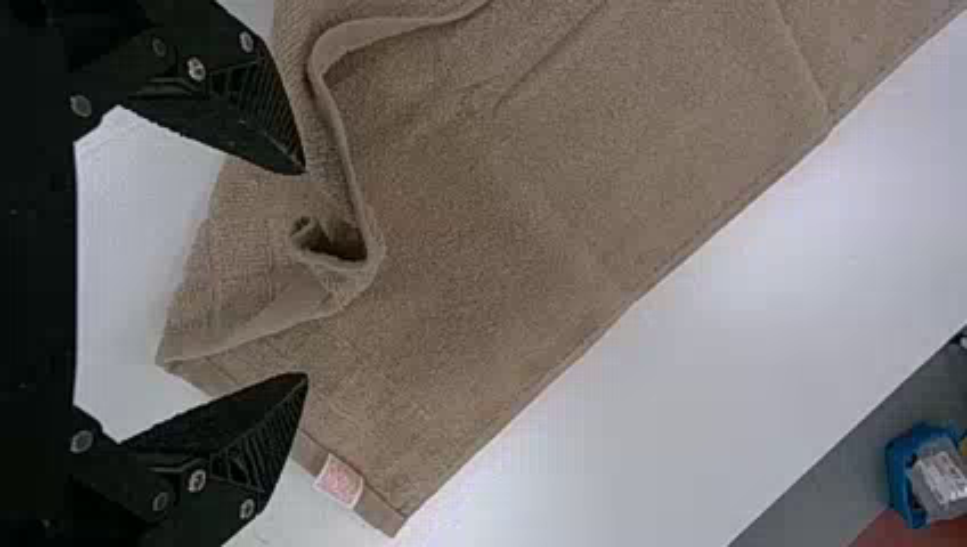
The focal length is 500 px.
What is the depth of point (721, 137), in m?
0.32
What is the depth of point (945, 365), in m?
1.66
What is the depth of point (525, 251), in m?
0.30
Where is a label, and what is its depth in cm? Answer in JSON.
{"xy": [340, 484], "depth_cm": 29.0}
